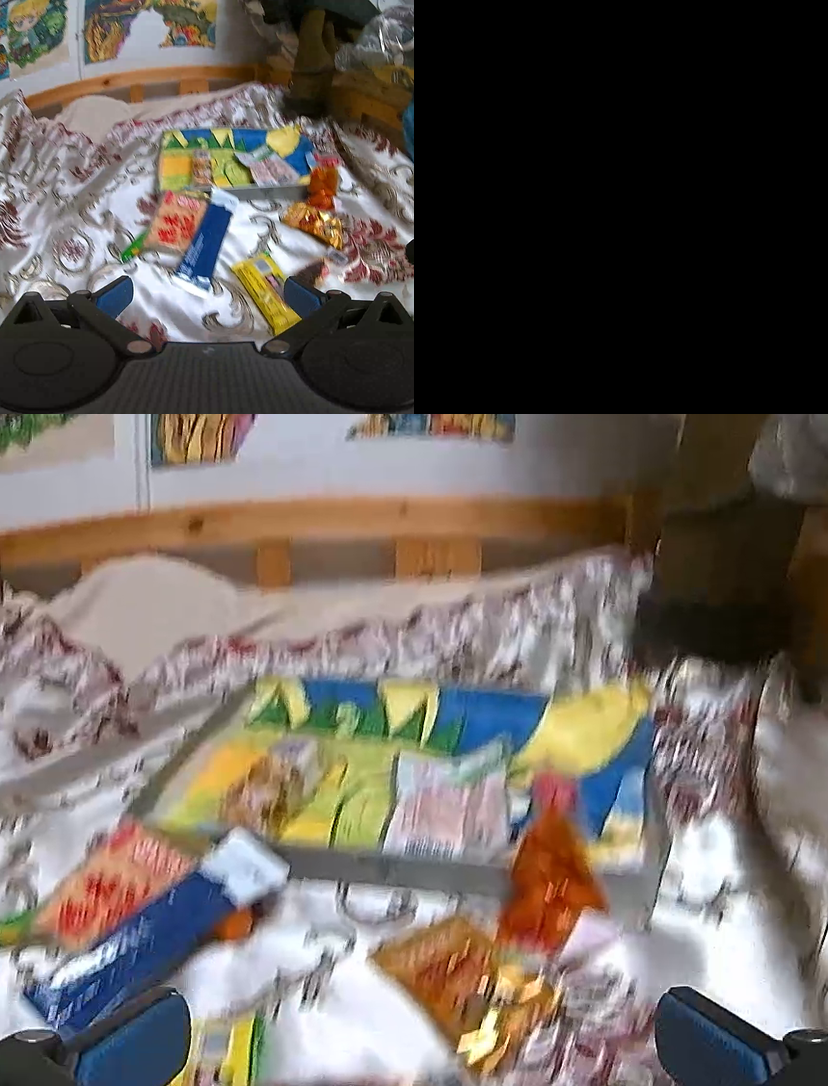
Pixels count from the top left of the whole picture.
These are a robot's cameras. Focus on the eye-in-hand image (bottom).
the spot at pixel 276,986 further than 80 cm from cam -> No.
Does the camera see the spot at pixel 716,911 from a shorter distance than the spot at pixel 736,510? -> Yes.
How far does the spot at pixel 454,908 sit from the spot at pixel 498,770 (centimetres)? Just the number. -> 17.4
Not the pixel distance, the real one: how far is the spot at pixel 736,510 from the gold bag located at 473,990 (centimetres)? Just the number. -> 47.6
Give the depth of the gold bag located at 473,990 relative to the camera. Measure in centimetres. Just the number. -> 34.0
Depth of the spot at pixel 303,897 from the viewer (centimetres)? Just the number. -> 44.2
